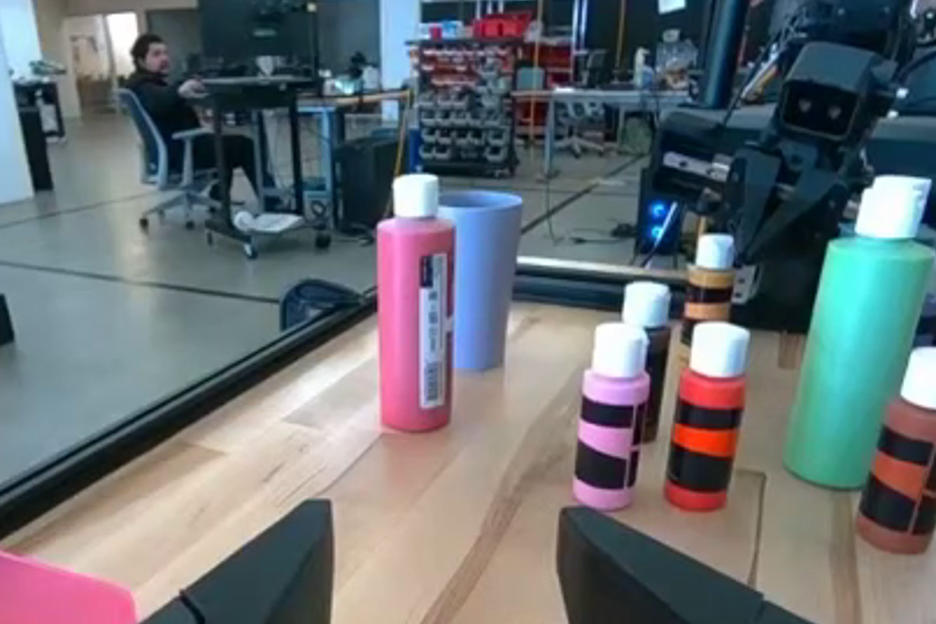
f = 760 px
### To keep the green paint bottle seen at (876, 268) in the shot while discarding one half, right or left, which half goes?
left

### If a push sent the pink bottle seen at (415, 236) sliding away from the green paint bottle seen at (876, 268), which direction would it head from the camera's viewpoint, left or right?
left

